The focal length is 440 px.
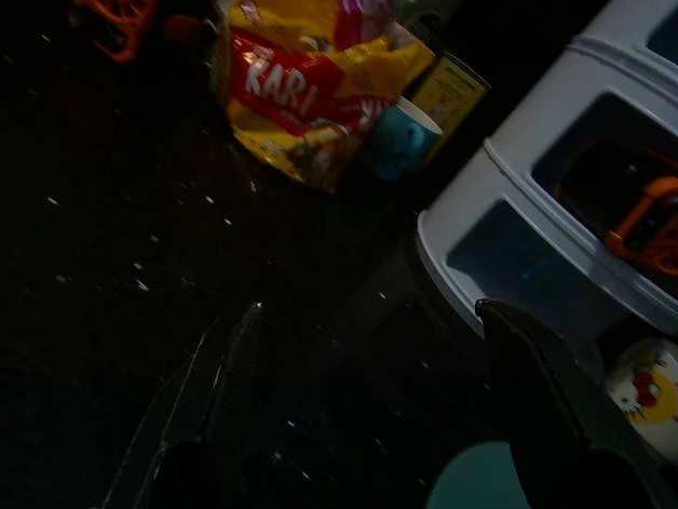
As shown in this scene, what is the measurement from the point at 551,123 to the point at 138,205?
303mm

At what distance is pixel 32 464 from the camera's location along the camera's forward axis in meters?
0.127

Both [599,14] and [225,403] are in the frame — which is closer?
[225,403]

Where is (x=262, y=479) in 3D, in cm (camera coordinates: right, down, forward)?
(-2.9, 8.5, 16.4)

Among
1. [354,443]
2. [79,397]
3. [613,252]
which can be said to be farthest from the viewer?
[613,252]

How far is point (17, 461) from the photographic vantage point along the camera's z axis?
0.413ft

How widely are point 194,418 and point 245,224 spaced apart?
0.226m

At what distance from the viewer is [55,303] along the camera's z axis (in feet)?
0.551

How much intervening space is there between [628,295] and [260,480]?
0.293 m

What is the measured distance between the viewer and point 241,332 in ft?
0.298

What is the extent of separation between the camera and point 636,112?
31.0 centimetres

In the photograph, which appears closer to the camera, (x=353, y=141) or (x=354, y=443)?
(x=354, y=443)

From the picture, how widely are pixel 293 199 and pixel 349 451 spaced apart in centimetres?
20.8

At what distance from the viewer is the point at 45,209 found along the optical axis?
0.654 ft

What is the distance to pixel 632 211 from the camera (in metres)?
0.288

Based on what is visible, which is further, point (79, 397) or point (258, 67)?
point (258, 67)

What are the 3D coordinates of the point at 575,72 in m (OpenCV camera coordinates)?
(0.182, -0.139, 0.332)

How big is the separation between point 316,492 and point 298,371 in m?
0.058

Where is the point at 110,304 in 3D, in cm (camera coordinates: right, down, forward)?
(-9.6, 2.1, 18.3)

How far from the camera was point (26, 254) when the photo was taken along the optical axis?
176mm

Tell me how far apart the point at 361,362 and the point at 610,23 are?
30.7cm

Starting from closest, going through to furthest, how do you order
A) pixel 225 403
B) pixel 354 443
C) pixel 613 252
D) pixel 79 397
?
pixel 225 403, pixel 79 397, pixel 354 443, pixel 613 252

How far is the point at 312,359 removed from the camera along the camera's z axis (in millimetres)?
229
